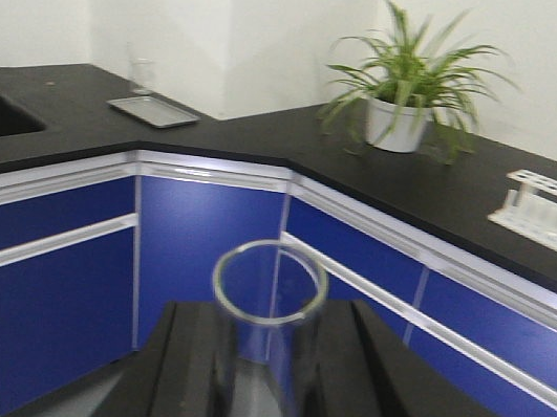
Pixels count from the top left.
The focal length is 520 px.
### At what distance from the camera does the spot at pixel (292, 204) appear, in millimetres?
Roughly 1316 millimetres.

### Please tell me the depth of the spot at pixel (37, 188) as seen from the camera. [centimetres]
Roughly 109.8 centimetres.

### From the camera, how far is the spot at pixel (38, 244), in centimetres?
Roughly 115.0 centimetres.

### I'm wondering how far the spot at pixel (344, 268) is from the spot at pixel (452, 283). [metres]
Roughly 0.268 metres.

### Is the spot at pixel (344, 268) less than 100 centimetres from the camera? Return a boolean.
False

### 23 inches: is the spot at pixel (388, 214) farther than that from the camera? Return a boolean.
True

